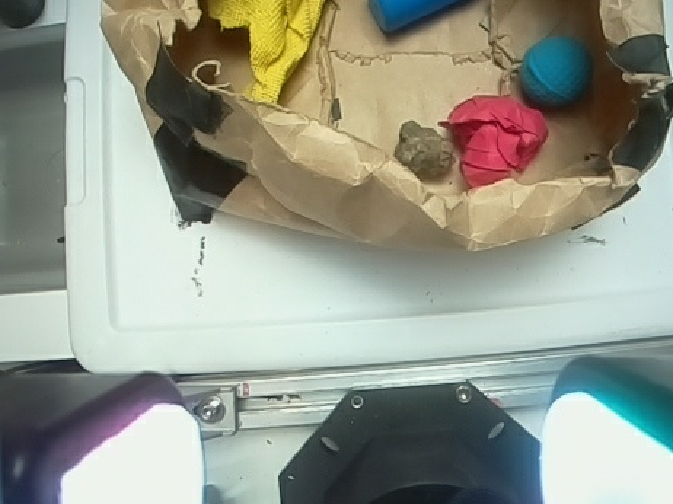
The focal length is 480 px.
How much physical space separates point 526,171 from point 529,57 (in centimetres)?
6.1

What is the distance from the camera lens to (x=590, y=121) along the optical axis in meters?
0.250

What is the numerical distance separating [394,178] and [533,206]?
0.056 meters

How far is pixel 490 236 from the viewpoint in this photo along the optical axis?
0.179m

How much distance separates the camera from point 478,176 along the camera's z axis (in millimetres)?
248

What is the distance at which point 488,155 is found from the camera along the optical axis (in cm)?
24.3

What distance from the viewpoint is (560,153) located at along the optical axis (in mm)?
254

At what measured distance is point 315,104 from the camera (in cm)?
27.4

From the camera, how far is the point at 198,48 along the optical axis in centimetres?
25.1

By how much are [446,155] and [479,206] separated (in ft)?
0.271

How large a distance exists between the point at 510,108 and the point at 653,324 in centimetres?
15.5

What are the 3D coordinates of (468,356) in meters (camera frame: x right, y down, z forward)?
(0.076, 0.061, 0.277)

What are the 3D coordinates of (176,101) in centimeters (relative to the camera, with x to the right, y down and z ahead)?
(-6.2, -5.8, 18.5)

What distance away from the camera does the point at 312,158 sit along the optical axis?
17.8 centimetres
